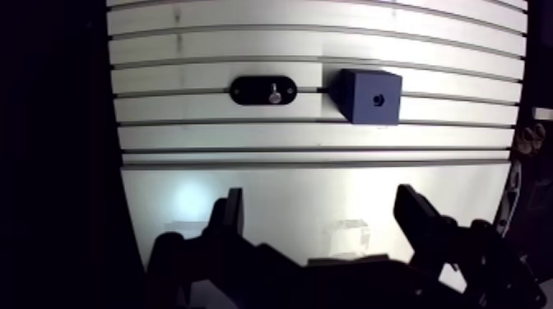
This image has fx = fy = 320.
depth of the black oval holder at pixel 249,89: 47.8 cm
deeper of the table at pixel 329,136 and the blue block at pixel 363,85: The table
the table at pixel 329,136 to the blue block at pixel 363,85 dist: 12.3 cm
